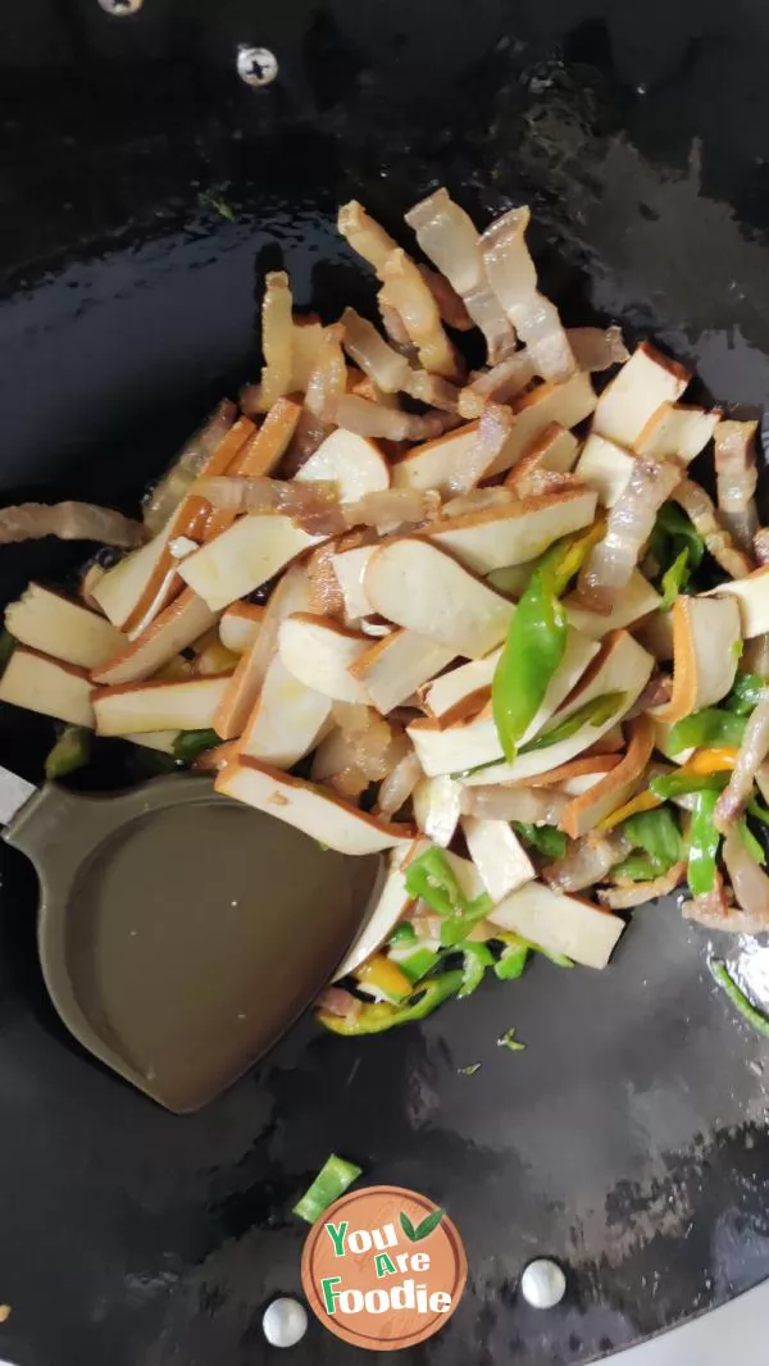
How far are the sliced green chili pepper near column 536, row 640 and pixel column 248, row 937 from each other?
[A] 13.5 cm
[B] 23.5 cm
-> A
Is pixel column 587, row 452 more distant from the camera than 20 cm?
[A] Yes
[B] No
-> A
Which of these two is further from the camera: pixel column 248, row 937, the sliced green chili pepper near column 536, row 640?
[A] pixel column 248, row 937
[B] the sliced green chili pepper near column 536, row 640
-> A
Which object lies further away from the lens, pixel column 94, row 1112 or pixel column 37, row 313?
[A] pixel column 37, row 313
[B] pixel column 94, row 1112
-> B
